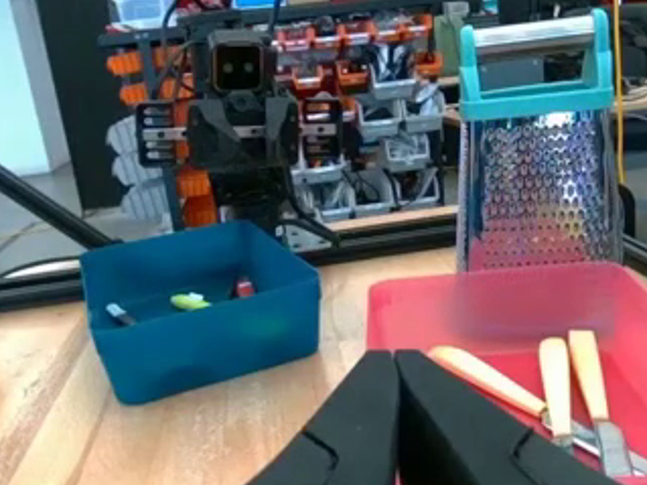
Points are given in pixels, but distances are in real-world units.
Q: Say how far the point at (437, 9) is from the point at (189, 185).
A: approx 107.7 cm
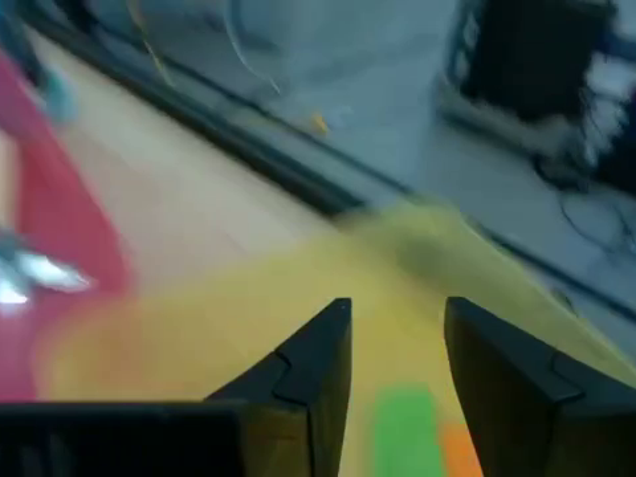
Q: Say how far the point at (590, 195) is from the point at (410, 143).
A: approx 89.0 cm
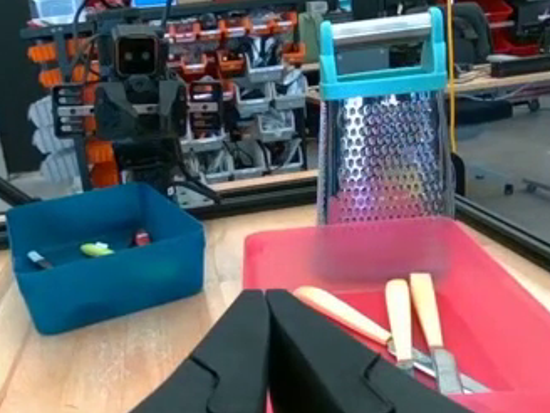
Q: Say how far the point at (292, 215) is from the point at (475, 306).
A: approx 33.1 cm
